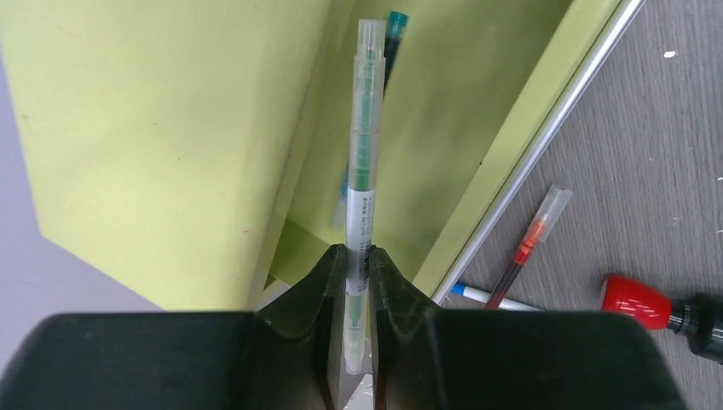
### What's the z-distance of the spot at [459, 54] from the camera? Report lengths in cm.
18.7 centimeters

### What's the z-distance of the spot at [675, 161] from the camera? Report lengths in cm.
22.5 centimeters

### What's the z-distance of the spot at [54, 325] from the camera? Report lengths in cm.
3.3 centimeters

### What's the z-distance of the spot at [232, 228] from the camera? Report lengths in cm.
17.0 centimeters

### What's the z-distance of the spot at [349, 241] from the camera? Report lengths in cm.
13.4 centimeters

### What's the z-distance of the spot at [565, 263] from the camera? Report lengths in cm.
28.1 centimeters

